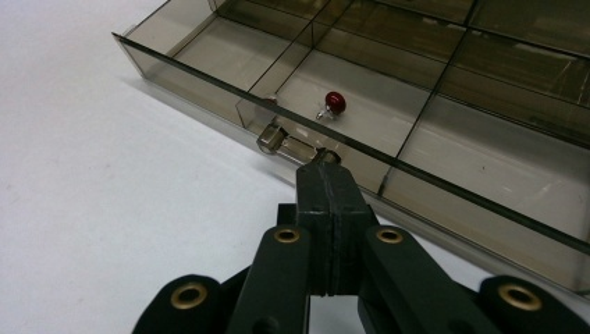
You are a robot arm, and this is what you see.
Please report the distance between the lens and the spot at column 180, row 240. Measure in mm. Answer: Roughly 123 millimetres.
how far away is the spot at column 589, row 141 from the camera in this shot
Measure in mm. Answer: Roughly 128 millimetres.
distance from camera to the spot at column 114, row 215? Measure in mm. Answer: Roughly 132 millimetres.
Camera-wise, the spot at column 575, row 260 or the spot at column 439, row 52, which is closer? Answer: The spot at column 575, row 260.
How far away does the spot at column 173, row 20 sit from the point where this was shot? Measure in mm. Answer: Roughly 170 millimetres.
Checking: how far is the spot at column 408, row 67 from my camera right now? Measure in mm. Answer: Roughly 149 millimetres.
